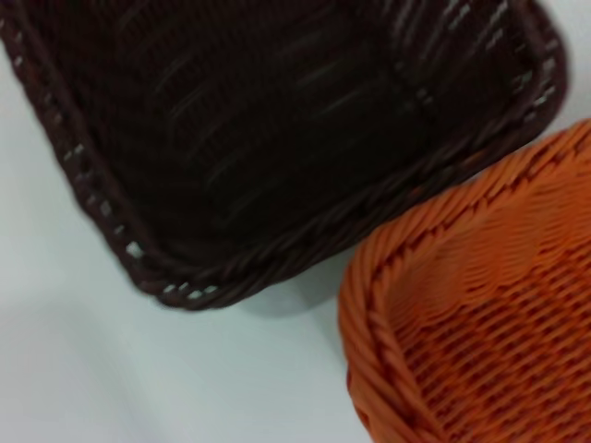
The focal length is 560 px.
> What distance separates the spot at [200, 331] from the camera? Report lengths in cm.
28.9 cm from the camera.
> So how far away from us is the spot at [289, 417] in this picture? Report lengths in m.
0.280 m or so.
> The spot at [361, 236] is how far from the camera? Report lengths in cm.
About 21.3 cm.
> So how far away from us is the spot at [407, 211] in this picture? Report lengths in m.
About 0.209 m from the camera.
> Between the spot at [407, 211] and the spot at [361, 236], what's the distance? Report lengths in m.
Just about 0.020 m.
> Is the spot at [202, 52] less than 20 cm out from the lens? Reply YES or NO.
NO.
